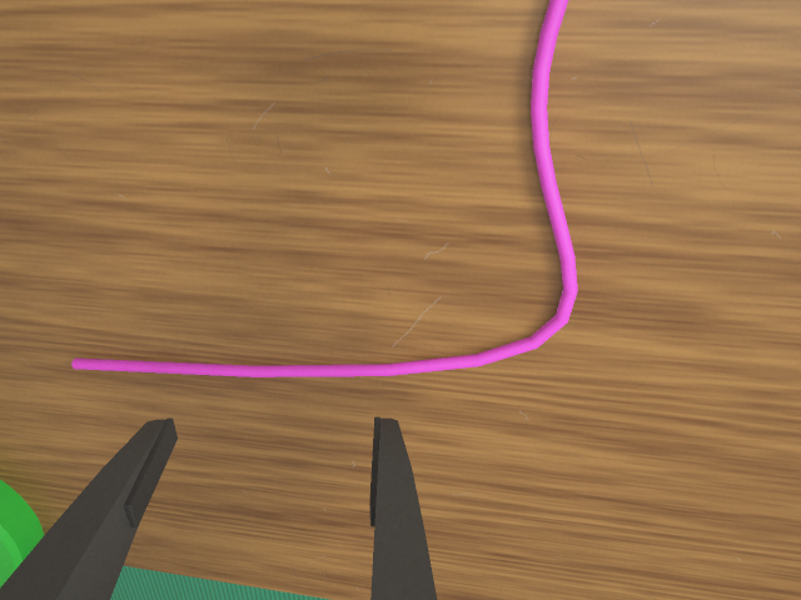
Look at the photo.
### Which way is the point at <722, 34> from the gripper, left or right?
right

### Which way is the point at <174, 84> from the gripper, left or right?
left

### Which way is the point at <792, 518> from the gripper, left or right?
right

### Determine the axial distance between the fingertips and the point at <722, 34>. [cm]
8 cm

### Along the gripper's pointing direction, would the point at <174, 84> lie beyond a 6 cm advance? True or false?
true

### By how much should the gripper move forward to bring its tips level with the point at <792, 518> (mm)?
68 mm

